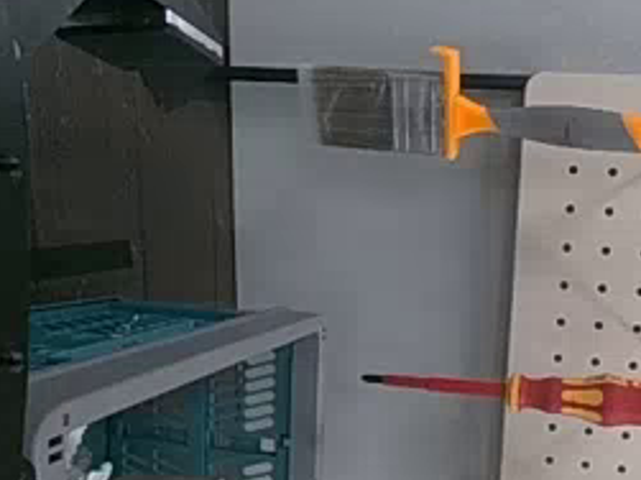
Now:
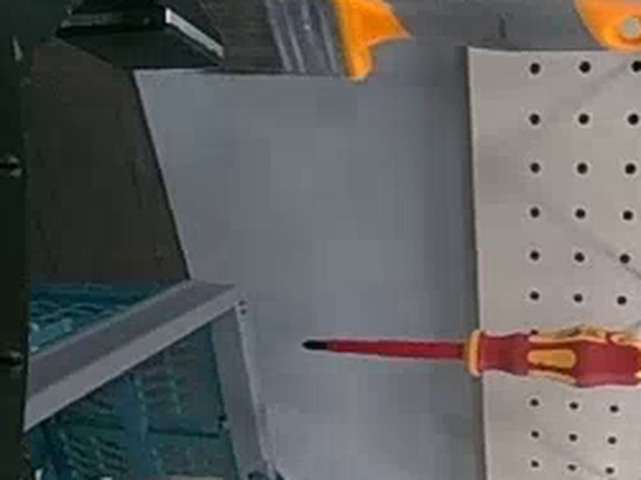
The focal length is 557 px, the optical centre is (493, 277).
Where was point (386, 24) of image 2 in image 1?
[481, 120]
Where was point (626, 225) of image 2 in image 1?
[640, 301]
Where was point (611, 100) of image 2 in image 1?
[632, 199]
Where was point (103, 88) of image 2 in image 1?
[208, 158]
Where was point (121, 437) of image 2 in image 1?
[182, 452]
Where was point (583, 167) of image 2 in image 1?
[606, 250]
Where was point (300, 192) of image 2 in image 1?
[356, 259]
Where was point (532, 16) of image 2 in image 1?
[590, 124]
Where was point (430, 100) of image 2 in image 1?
[481, 191]
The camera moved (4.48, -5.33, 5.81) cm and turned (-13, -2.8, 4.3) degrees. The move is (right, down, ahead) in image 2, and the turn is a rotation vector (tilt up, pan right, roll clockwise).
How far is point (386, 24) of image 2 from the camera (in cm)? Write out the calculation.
Match in image 1: (481, 120)
Lens distortion: small
Corrected for the turn = (481, 120) rotated by (13, 2.8, -4.3) degrees = (491, -28)
Parallax in x = 491 - 386 = 105 px
Pixels from centre = 491 - 493 = -2 px
Depth = (focal length · move right - pixels from centre · move ahead) / parallax = (557 · 4.48 - (-2) · 5.81) / 105 = (2495.36 - (-11.62)) / 105 = 2506.98 / 105 = 23.9 cm
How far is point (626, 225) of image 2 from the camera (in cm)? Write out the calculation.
Match in image 1: (640, 301)
Lens distortion: small
Corrected for the turn = (640, 301) rotated by (13, 2.8, -4.3) degrees = (669, 160)
Parallax in y = 160 - 225 = -65 px
Pixels from centre = 160 - 277 = -117 px
Depth = (focal length · move down - pixels from centre · move ahead) / parallax = (557 · (-5.33) - (-117) · 5.81) / (-65) = (-2968.81 - (-679.77)) / (-65) = -2289.04 / (-65) = 35.2 cm
